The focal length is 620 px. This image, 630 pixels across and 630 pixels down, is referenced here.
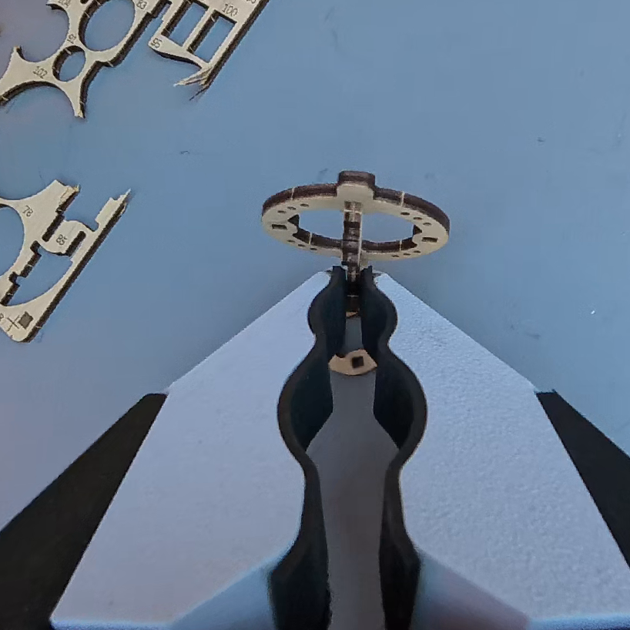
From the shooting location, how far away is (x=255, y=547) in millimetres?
72

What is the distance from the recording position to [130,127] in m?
0.21

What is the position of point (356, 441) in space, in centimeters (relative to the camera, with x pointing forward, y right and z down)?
(15.8, 1.2, 3.3)

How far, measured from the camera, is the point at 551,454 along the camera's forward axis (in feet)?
0.27

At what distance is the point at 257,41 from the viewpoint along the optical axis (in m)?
0.20

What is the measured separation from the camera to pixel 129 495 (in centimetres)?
8.0

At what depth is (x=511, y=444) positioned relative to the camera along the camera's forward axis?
8.3 cm

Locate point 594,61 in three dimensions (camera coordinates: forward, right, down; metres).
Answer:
(0.156, 0.073, -0.065)

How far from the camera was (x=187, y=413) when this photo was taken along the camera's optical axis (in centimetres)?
9.3

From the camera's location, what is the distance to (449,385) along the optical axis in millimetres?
95

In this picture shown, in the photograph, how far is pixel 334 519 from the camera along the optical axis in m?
0.16
